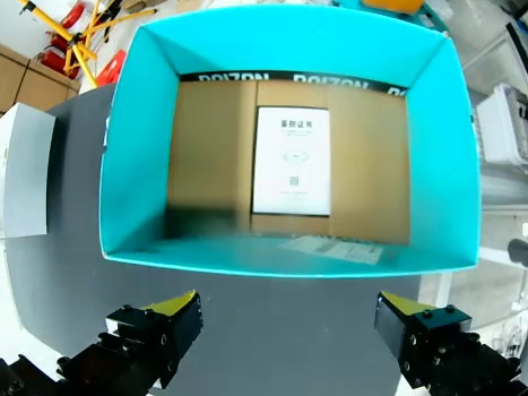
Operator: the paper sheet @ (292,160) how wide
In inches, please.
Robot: Approximately 4.3 inches
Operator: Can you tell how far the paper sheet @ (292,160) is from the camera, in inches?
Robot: Approximately 13.6 inches
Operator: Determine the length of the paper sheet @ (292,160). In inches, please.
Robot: Approximately 6.4 inches
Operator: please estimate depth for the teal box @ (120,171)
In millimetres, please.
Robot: Approximately 219 millimetres
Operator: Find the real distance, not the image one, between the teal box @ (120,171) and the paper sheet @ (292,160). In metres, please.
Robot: Approximately 0.235 metres
